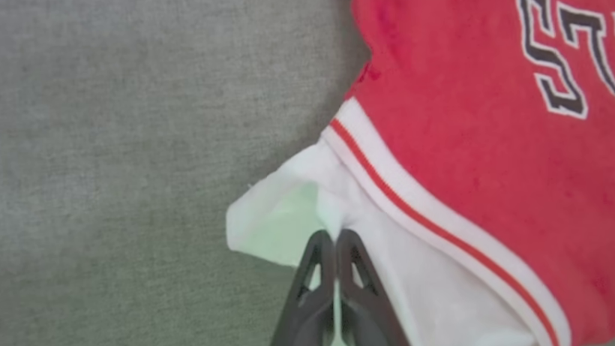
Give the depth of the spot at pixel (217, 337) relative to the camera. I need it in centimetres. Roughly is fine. About 15 cm.
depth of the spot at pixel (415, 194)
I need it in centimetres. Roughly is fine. 14 cm or so.
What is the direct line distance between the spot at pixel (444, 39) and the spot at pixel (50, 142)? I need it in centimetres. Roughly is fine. Around 17 cm, point to point.
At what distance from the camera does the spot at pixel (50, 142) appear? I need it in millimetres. About 145 mm.
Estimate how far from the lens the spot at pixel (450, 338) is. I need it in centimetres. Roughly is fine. I'd say 12 cm.
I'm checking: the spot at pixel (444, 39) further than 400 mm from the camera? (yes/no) no
